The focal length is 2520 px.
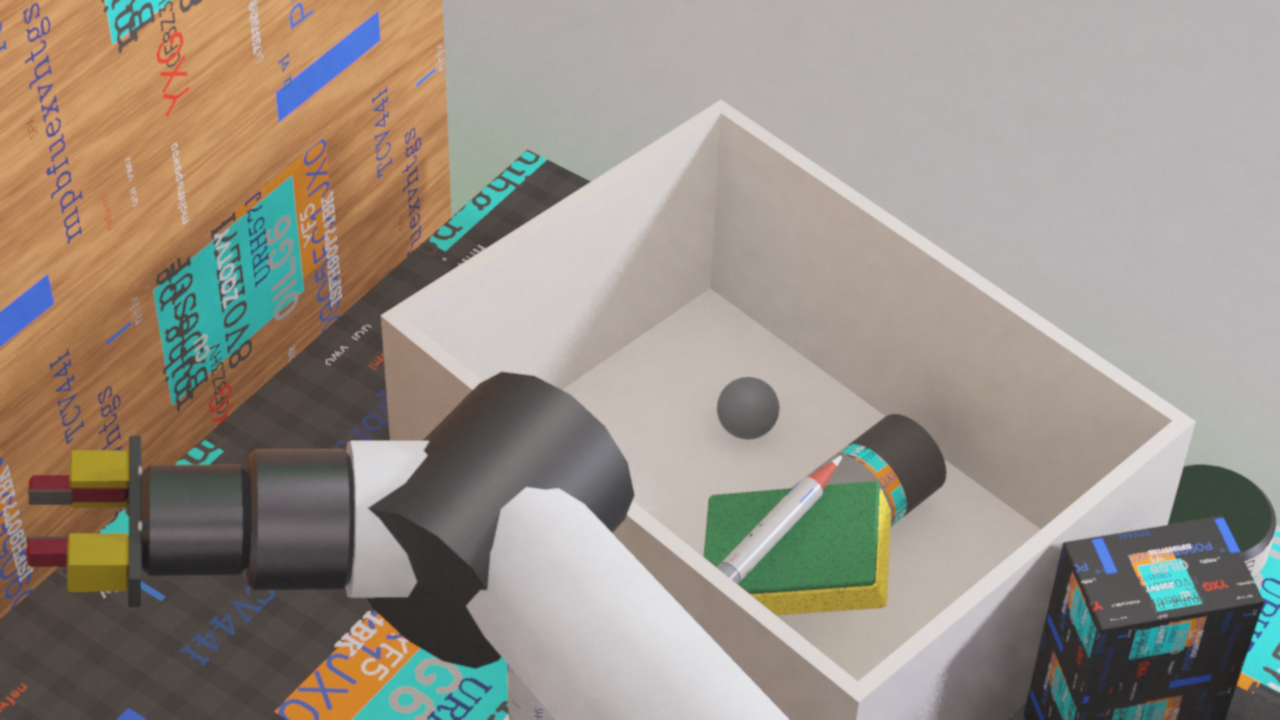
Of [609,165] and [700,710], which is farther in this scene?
[609,165]

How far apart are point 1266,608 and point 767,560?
346 millimetres

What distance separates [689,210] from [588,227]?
0.351 ft

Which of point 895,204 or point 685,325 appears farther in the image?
point 895,204

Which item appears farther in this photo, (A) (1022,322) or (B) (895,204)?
(B) (895,204)

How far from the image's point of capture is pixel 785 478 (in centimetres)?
169.7

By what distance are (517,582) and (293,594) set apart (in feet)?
1.542

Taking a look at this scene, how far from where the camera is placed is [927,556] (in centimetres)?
165.4

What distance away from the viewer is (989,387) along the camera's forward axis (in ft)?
5.359

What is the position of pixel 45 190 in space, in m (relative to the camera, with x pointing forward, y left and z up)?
(1.592, 0.375, 0.107)

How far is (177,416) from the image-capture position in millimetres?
1841

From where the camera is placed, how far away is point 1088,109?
3.113 m

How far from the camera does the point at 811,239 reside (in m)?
1.696

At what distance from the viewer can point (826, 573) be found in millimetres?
1516

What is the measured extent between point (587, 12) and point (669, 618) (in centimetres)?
214.0

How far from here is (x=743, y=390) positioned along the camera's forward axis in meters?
1.694

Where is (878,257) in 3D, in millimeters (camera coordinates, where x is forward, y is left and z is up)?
(1650, -156, 67)
